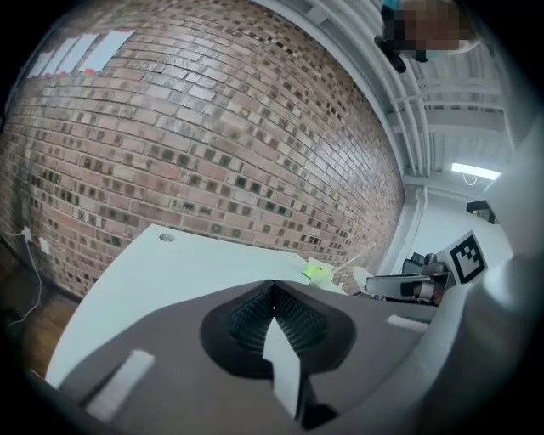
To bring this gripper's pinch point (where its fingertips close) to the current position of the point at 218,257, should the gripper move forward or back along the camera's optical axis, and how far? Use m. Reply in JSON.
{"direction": "forward", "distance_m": 0.324}

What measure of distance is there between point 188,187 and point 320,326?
58.1cm

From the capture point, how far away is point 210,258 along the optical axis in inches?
15.80

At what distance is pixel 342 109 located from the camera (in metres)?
0.722

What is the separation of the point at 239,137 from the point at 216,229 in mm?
432

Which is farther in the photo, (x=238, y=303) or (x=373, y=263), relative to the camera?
(x=373, y=263)

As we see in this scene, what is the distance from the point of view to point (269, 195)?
0.640 m

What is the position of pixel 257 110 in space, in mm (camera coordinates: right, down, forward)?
(-62, -500, 496)

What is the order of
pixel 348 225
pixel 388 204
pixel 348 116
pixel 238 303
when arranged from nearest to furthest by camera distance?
pixel 238 303 < pixel 348 116 < pixel 348 225 < pixel 388 204

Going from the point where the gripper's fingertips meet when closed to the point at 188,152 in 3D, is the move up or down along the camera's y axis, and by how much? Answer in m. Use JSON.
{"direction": "up", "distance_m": 0.311}

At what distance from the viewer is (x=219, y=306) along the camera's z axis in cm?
6.0

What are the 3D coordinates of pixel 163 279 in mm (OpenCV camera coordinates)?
(-248, 148, 227)

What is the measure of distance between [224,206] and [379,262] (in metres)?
3.137

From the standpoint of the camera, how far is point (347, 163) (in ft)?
2.807

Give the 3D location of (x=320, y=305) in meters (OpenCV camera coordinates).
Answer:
(0.029, 0.052, 0.062)

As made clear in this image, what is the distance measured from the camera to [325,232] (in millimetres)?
923

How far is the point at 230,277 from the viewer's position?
354mm

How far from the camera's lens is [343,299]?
65 mm

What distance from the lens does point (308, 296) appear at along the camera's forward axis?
76 millimetres

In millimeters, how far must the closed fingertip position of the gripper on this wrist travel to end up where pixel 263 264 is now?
428

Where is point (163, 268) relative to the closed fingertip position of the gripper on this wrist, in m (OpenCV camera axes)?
(-0.281, 0.081, 0.147)

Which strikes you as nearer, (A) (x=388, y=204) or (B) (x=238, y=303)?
(B) (x=238, y=303)

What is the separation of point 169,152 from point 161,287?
48.0 centimetres

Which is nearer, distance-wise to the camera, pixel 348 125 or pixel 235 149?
pixel 235 149

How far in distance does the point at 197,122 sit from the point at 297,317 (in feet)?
2.122

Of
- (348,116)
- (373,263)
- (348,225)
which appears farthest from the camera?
(373,263)

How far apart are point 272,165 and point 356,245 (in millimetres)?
1305
